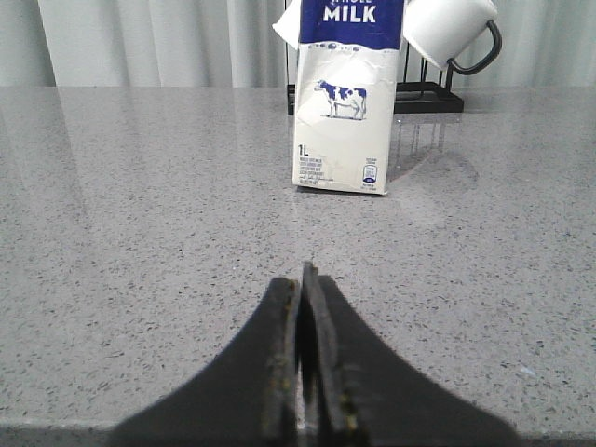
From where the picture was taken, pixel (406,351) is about 0.211m away.
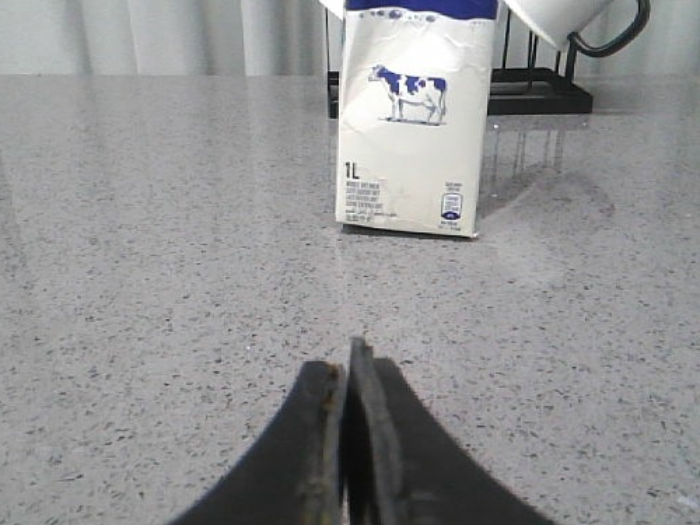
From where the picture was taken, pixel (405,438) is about 0.090m away.
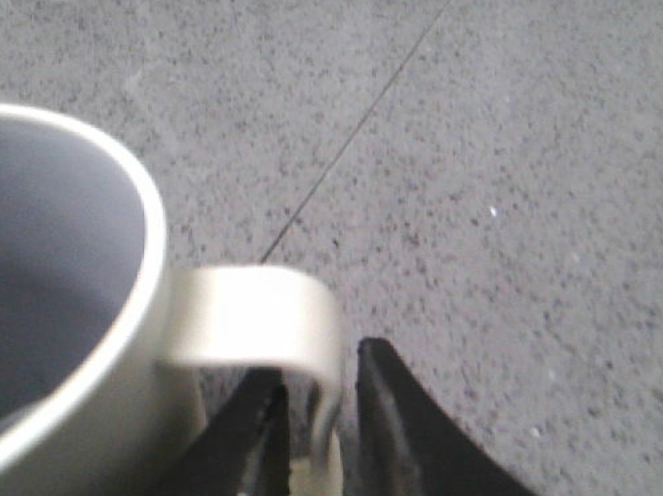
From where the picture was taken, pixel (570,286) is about 0.212m away.
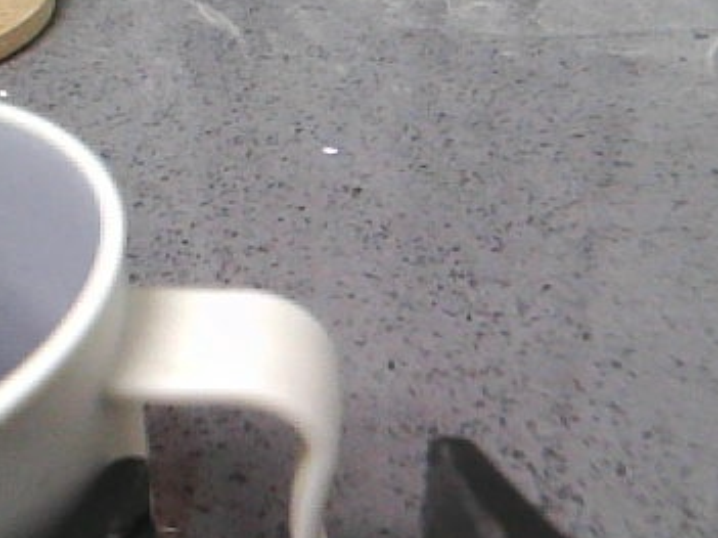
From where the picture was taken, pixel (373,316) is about 0.253m away.
